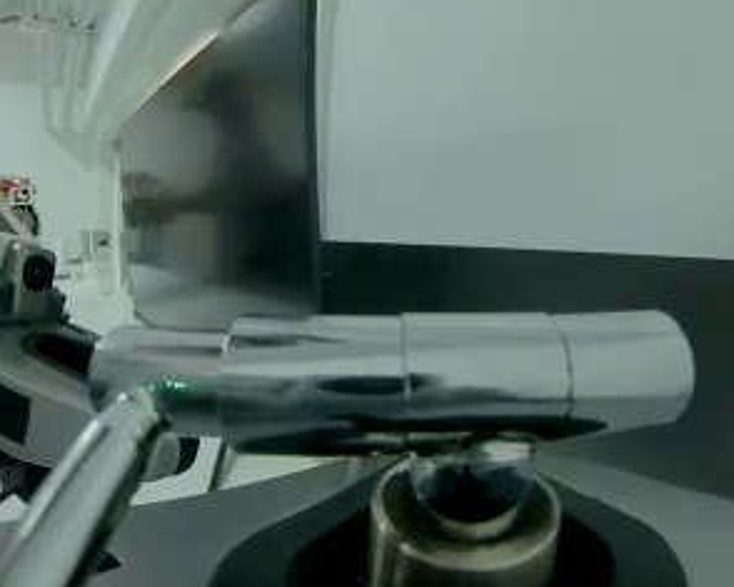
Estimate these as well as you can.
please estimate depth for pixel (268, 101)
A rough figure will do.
11 in or so.
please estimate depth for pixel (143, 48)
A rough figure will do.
58 in or so.
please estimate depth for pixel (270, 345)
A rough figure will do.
3 in or so.
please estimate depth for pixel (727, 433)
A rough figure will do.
7 in or so.
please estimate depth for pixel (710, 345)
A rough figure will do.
8 in or so.
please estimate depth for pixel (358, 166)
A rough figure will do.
20 in or so.
